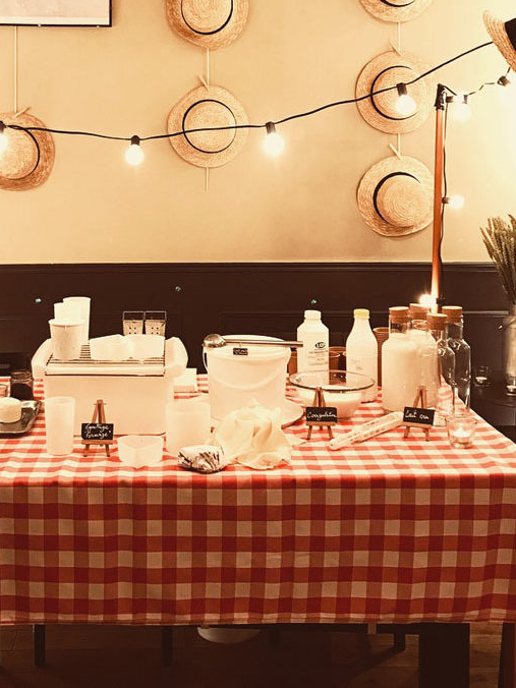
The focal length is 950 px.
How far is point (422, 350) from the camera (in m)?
2.35
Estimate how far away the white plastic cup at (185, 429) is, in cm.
209.4
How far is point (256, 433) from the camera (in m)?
2.04
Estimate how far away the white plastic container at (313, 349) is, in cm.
251.2
